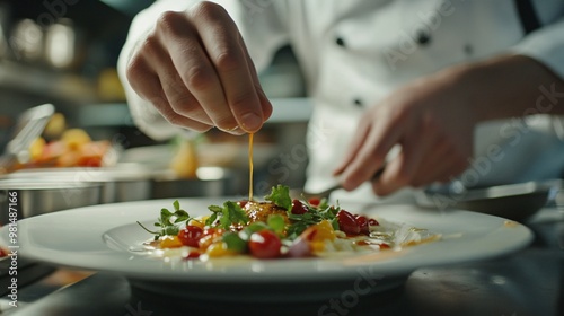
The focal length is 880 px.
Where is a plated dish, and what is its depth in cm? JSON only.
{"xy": [276, 230], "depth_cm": 47.9}
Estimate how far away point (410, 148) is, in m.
0.688
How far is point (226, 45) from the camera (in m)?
0.519
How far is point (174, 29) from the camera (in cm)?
54.7
